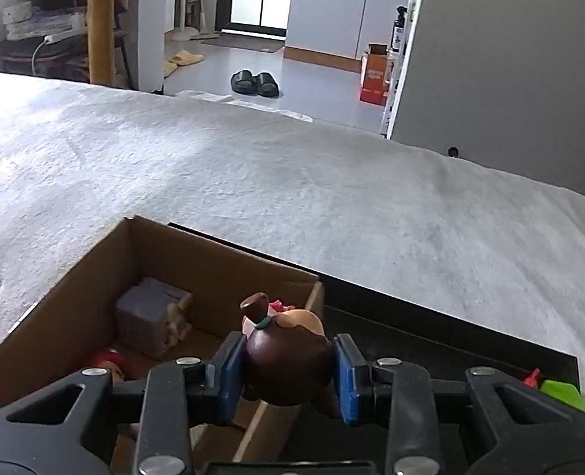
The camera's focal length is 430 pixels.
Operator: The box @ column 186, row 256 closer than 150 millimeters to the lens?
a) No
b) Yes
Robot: a
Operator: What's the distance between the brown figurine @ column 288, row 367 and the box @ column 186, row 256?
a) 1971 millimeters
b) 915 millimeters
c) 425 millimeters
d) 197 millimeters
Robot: d
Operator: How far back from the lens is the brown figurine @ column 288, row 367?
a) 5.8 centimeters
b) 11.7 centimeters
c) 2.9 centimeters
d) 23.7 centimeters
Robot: b
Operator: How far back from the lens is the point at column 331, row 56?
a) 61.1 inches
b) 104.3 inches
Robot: b
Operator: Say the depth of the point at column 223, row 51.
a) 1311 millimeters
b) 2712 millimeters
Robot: b
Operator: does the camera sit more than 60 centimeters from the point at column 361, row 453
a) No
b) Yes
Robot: a
